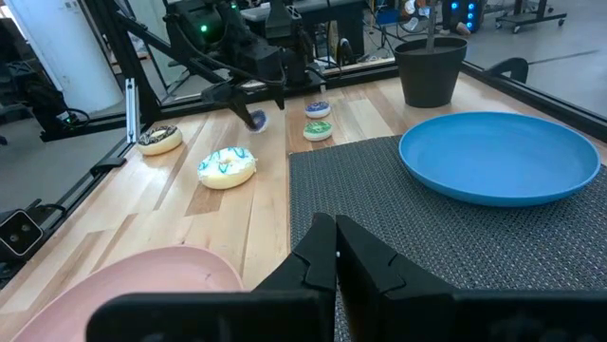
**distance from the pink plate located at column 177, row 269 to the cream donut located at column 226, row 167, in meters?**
0.162 meters

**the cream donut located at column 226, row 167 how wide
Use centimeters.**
7.9 centimeters

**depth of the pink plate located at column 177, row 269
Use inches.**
11.9 inches

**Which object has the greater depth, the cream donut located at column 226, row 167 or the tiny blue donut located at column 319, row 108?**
the tiny blue donut

